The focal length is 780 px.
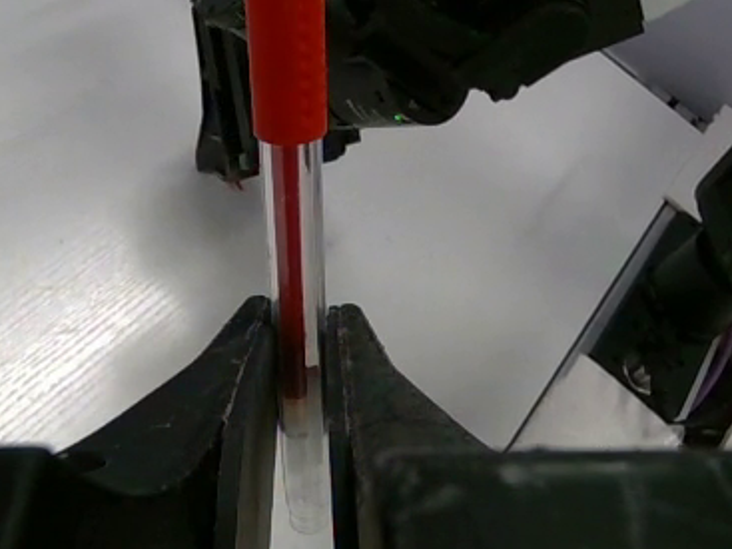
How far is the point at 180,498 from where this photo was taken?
0.203ft

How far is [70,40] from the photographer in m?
0.517

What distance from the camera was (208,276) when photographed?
0.465 metres

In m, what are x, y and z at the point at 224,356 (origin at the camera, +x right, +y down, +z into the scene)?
(-0.020, 0.012, 0.112)

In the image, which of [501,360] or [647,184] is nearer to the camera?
[501,360]

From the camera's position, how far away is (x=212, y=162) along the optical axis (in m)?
0.480

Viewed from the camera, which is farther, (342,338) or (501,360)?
(501,360)

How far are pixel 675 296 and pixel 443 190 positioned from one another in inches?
7.12

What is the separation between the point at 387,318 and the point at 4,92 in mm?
280

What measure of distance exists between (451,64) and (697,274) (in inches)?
12.05

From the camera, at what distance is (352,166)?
21.95 inches

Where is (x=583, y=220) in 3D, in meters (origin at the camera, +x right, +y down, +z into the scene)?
(0.171, -0.043, 0.621)

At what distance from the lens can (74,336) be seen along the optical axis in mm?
413

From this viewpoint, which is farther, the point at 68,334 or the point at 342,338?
the point at 68,334

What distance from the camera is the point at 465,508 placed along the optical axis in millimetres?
33

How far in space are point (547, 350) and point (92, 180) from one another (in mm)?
316

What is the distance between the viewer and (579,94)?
711 millimetres

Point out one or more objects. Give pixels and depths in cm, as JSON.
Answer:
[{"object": "pen", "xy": [286, 42], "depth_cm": 10.2}]
